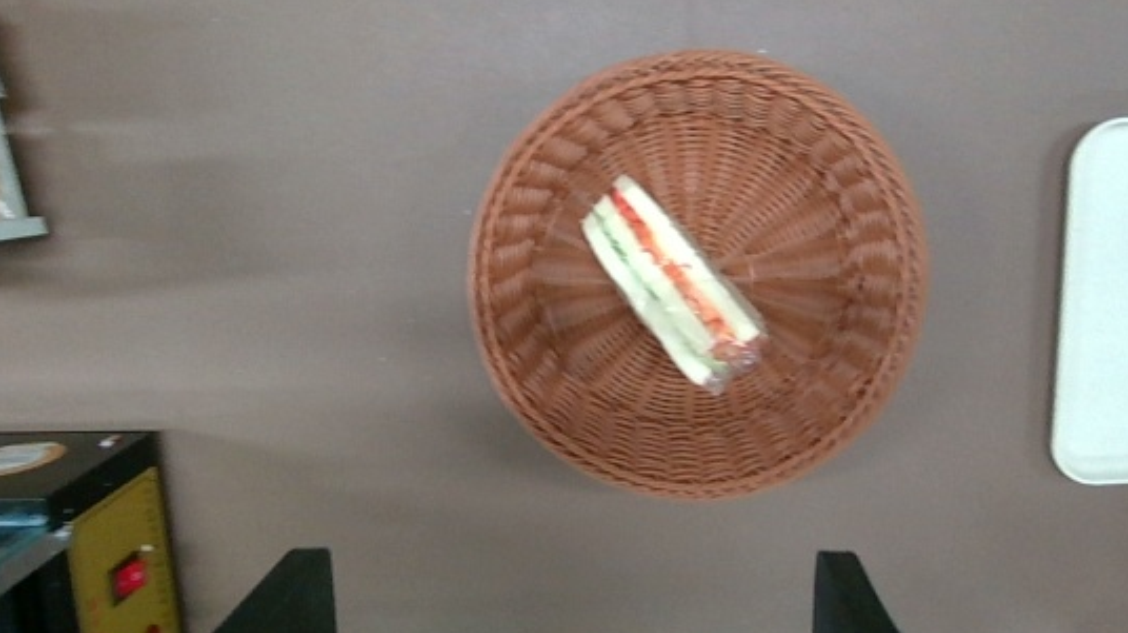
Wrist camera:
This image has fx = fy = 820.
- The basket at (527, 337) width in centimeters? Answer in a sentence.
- That'd be about 29.0 cm.
